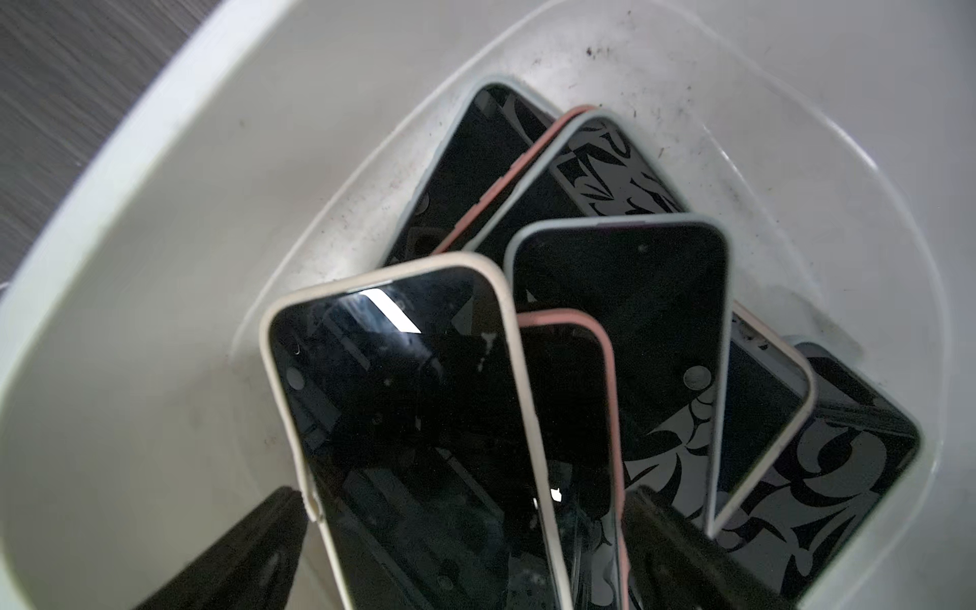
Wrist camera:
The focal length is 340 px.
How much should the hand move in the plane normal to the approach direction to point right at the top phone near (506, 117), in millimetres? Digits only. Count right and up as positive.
(10, 89)
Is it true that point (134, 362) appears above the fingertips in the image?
yes
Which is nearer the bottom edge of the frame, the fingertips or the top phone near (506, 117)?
the fingertips
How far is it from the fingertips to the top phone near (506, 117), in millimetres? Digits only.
122
